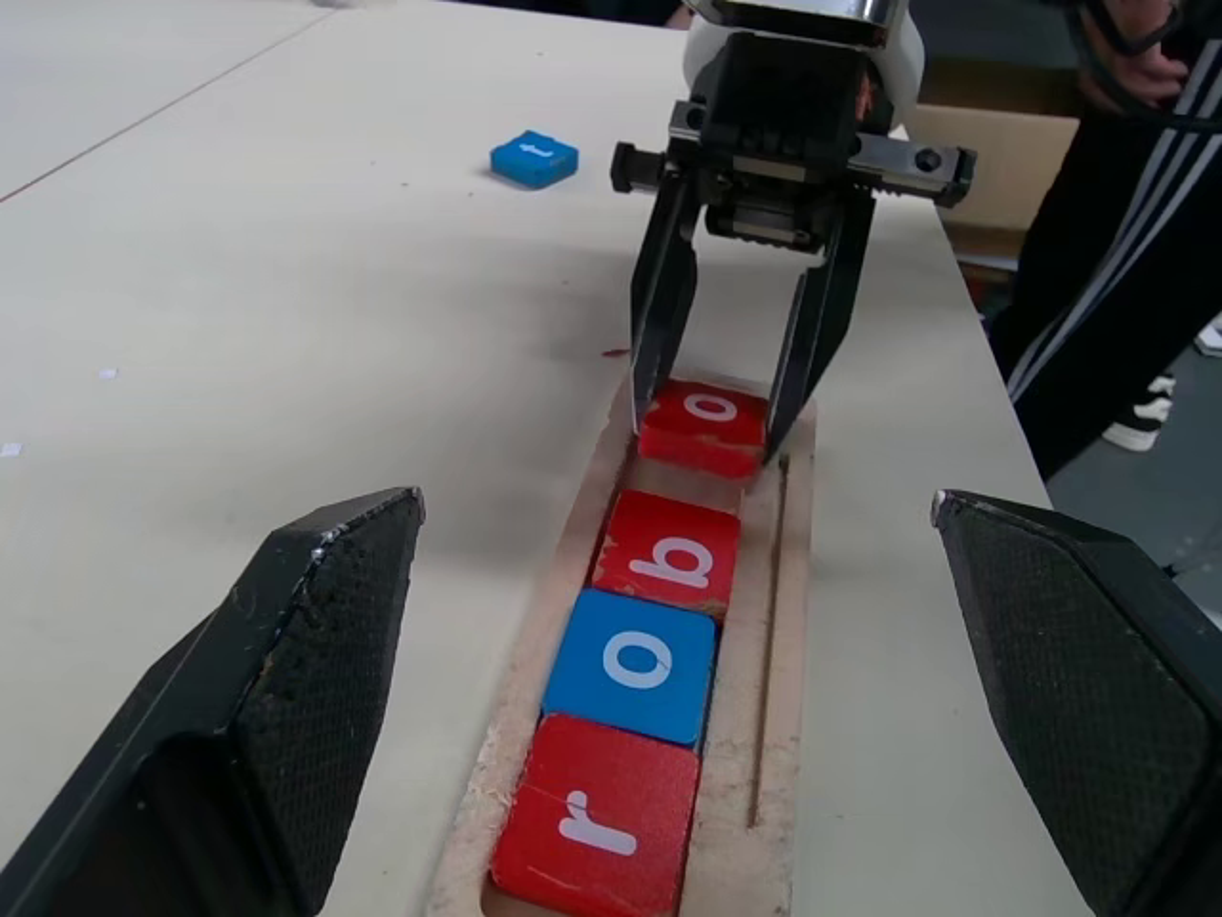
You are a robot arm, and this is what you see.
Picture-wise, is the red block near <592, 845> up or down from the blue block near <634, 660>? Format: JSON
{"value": "down"}
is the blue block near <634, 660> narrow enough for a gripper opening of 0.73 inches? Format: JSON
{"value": false}
